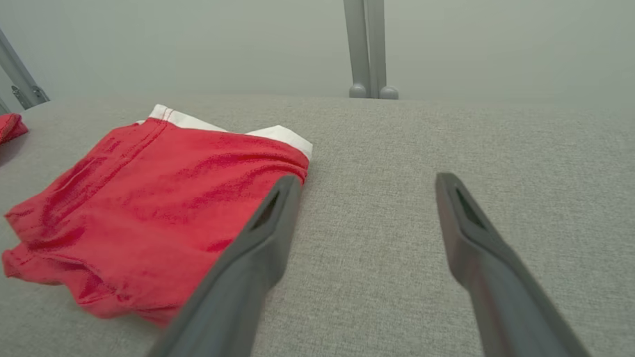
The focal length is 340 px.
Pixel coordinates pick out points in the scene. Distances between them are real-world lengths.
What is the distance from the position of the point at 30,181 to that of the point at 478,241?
0.456 metres

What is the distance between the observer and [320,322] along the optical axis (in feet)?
0.698

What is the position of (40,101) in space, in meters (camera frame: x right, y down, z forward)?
(-0.830, -0.232, 1.093)

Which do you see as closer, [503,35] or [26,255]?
[26,255]

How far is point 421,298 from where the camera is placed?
21.1 cm

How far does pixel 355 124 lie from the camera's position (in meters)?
0.375

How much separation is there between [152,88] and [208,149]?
0.765m

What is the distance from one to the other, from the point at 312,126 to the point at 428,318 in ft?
0.782

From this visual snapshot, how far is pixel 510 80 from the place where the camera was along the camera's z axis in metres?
0.602

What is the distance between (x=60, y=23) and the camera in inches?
34.98

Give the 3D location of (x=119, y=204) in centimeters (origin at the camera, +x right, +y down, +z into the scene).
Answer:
(-12.9, 1.7, 24.2)

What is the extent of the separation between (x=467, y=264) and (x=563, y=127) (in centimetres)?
32.3

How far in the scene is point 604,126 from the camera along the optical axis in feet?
1.009

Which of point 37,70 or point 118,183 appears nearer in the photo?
point 118,183

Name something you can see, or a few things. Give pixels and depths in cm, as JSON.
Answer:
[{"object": "folded garment", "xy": [166, 213], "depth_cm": 24.5}]

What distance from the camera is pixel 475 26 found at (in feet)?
1.847

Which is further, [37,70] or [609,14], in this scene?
[37,70]

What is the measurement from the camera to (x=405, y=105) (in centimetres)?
40.6
